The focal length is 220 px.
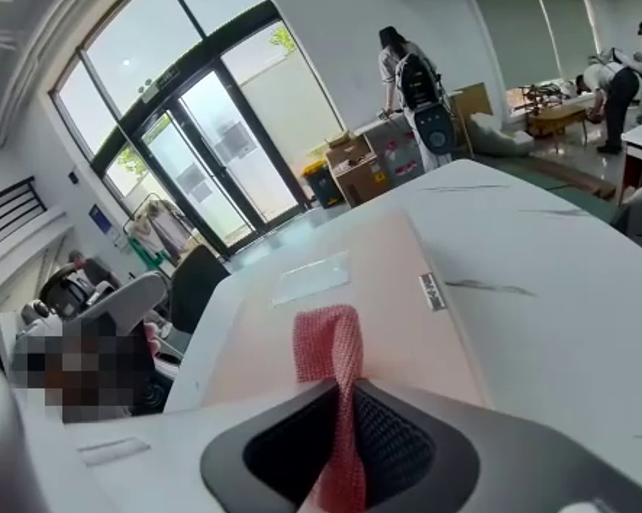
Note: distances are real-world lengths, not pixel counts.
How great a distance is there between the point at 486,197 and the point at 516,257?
133 millimetres

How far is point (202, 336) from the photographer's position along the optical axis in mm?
421

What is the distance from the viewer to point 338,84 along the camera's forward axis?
83.30 inches

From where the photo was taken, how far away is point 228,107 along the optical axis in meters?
2.426

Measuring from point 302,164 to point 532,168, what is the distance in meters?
2.614

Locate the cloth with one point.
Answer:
(329,345)

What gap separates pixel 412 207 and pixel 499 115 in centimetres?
331.0

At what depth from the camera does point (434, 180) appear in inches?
15.21

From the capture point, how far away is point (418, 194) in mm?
377

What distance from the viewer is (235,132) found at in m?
2.588

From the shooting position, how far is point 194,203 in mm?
3022

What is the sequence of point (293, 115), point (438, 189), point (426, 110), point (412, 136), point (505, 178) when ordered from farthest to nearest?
point (293, 115), point (412, 136), point (426, 110), point (438, 189), point (505, 178)

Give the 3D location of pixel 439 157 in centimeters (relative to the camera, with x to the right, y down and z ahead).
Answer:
(106.0, -93.1, 175.7)

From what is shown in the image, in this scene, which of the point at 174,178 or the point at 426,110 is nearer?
the point at 426,110

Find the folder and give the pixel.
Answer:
(383,277)

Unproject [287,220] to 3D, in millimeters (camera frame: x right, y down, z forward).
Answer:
(-483, -513, 3180)

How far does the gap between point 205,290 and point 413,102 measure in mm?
1883

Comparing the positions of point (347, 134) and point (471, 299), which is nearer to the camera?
point (471, 299)

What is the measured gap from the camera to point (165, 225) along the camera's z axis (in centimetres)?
276.0
